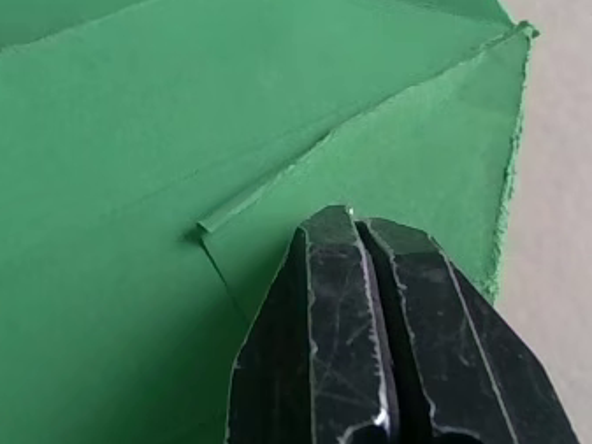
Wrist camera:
### Give me the range from the camera to the surface at [454, 62].
4.8 in

### Estimate, in the real 3D scene, the distance from the surface at [27, 244] to the surface at [30, 190].
0.4 in

### How much depth separates the surface at [27, 244] from the surface at [433, 28]?
0.8 in

### From the camera, how far is the surface at [548, 329]?
4.1 in

### Tell me the distance from the viewpoint to the surface at [385, 86].
4.7 in

